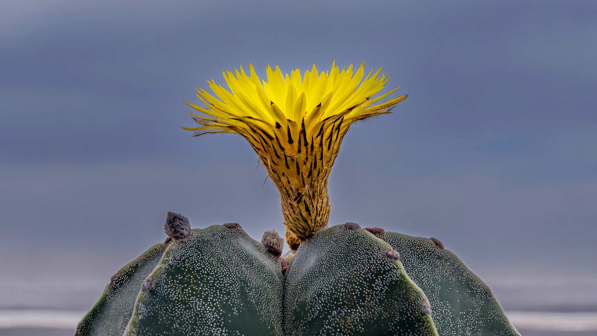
I'd like the distance from the camera to the hairy flower tube. Reply in plain English. -> The camera's distance to the hairy flower tube comes out to 6.4 inches.
How much distance separates the camera from the point at (373, 273)? Reply in plain English. -> The depth of the point at (373, 273) is 6.0 inches.
Is the gap between the camera and the point at (459, 285) smaller than 9.4 inches? -> yep
Depth to the point at (305, 233), please. Reply in plain English. -> Seen from the camera, the point at (305, 233) lies at a depth of 7.2 inches.
What is the distance between the camera and the point at (293, 121)? Reply in plain English. -> In this image, the depth of the point at (293, 121) is roughly 6.3 inches.
Please give distance of the point at (459, 285) from the hairy flower tube at (293, 128). Reply in plain English. -> In the real scene, the point at (459, 285) and the hairy flower tube at (293, 128) are separated by 2.3 inches, point to point.
need distance the point at (305, 233) to the point at (373, 273)
Reply in plain English. -> A straight line from the point at (305, 233) to the point at (373, 273) would be 1.3 inches long.
